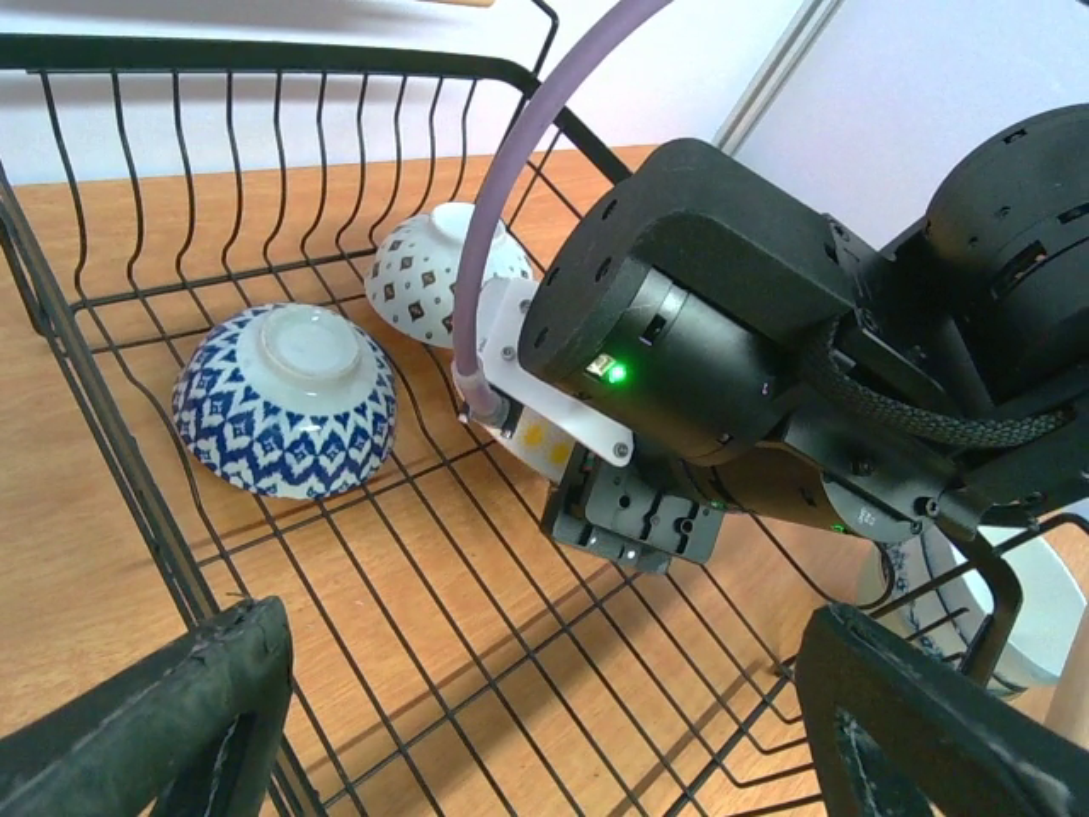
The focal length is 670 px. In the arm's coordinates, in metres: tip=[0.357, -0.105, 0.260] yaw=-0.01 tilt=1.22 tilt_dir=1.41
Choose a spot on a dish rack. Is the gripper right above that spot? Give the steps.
Dish rack: pixel (257, 58)
Where the gripper would land: below the image
Error right in the image ≈ -0.121 m
Error up in the image ≈ 0.307 m
Image right, in the arm's axes = (cos(yaw), sin(yaw)) = (cos(-0.01), sin(-0.01)) = (1.000, -0.010)
Image up, in the arm's axes = (-sin(yaw), cos(yaw)) = (0.010, 1.000)
Move = error right · image right + error up · image up = -0.121 · (1.000, -0.010) + 0.307 · (0.010, 1.000) = (-0.118, 0.308) m
Goal = tip + move = (0.357, -0.105) + (-0.118, 0.308) = (0.239, 0.203) m
Distance to move = √((-0.118)² + 0.308²) = 0.330 m
Lined up (within 0.02 m)? 0.330 ≥ 0.02, so no
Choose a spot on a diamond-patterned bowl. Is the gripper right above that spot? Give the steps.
Diamond-patterned bowl: pixel (434, 274)
Where the gripper would land: below the image
Error right in the image ≈ -0.006 m
Error up in the image ≈ 0.286 m
Image right, in the arm's axes = (cos(yaw), sin(yaw)) = (cos(-0.01), sin(-0.01)) = (1.000, -0.010)
Image up, in the arm's axes = (-sin(yaw), cos(yaw)) = (0.010, 1.000)
Move = error right · image right + error up · image up = -0.006 · (1.000, -0.010) + 0.286 · (0.010, 1.000) = (-0.003, 0.286) m
Goal = tip + move = (0.357, -0.105) + (-0.003, 0.286) = (0.354, 0.181) m
Distance to move = √((-0.003)² + 0.286²) = 0.286 m
Lined up (within 0.02 m)? 0.286 ≥ 0.02, so no
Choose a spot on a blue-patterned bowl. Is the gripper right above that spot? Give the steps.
Blue-patterned bowl: pixel (291, 400)
Where the gripper would land: below the image
Error right in the image ≈ -0.060 m
Error up in the image ≈ 0.170 m
Image right, in the arm's axes = (cos(yaw), sin(yaw)) = (cos(-0.01), sin(-0.01)) = (1.000, -0.010)
Image up, in the arm's axes = (-sin(yaw), cos(yaw)) = (0.010, 1.000)
Move = error right · image right + error up · image up = -0.060 · (1.000, -0.010) + 0.170 · (0.010, 1.000) = (-0.058, 0.171) m
Goal = tip + move = (0.357, -0.105) + (-0.058, 0.171) = (0.299, 0.066) m
Distance to move = √((-0.058)² + 0.171²) = 0.181 m
Lined up (within 0.02 m)? 0.181 ≥ 0.02, so no
